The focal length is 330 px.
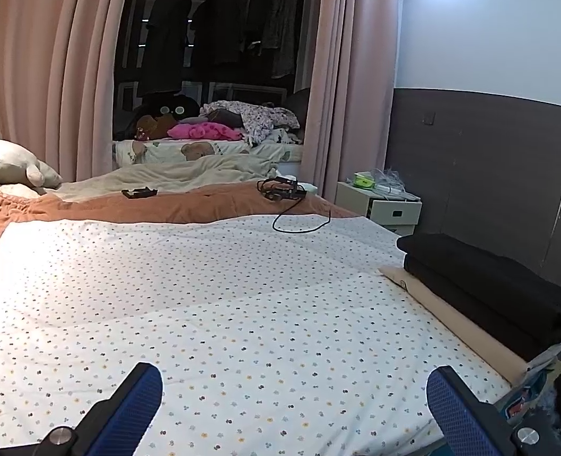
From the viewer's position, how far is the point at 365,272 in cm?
74.8

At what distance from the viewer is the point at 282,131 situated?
84.72 inches

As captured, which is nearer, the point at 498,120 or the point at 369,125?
the point at 498,120

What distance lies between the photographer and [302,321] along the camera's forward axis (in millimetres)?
536

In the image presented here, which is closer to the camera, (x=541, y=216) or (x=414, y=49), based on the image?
(x=541, y=216)

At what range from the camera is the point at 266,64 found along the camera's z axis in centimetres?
217.6

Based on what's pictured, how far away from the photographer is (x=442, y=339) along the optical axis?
0.502 m

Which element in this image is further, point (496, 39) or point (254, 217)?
point (496, 39)

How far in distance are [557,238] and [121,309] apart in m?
1.658

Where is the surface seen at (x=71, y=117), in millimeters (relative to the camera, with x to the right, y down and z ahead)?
(-1092, -621, 1392)

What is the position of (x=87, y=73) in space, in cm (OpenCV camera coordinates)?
(-98.9, -83.3, 133.6)

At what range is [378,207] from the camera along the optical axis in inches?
72.77

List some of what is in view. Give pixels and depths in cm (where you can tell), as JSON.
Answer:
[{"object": "dotted white bedspread", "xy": [199, 318], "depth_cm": 52.1}, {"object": "loose black cable", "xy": [296, 232]}]

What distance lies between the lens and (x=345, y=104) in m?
1.944

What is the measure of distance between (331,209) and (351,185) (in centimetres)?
92.7

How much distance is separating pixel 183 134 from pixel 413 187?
148.2cm

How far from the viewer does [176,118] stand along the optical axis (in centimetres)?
219.7

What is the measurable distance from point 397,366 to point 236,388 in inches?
9.53
